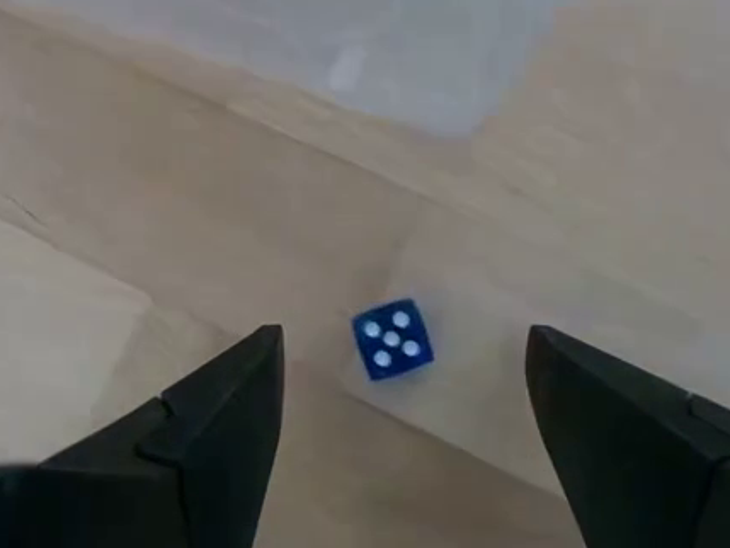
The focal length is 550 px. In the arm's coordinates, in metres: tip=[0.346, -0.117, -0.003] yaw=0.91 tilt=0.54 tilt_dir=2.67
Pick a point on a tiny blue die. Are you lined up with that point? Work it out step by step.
Tiny blue die: pixel (393, 342)
Going straight down, the gripper lands at: (413, 350)
Error right in the image: about -0.003 m
Error up in the image: about 0.001 m
Image right, in the arm's axes = (cos(yaw), sin(yaw)) = (cos(0.91), sin(0.91)) = (0.614, 0.790)
Image up, in the arm's axes = (-sin(yaw), cos(yaw)) = (-0.790, 0.614)
Move = error right * image right + error up * image up = -0.003 * (0.614, 0.790) + 0.001 * (-0.790, 0.614) = (-0.003, -0.002) m
Goal = tip + move = (0.346, -0.117) + (-0.003, -0.002) = (0.343, -0.119) m
Length of the move = sqrt((-0.003)^2 + (-0.002)^2) = 0.004 m
Lined up (within 0.02 m)? 0.004 < 0.02, so yes
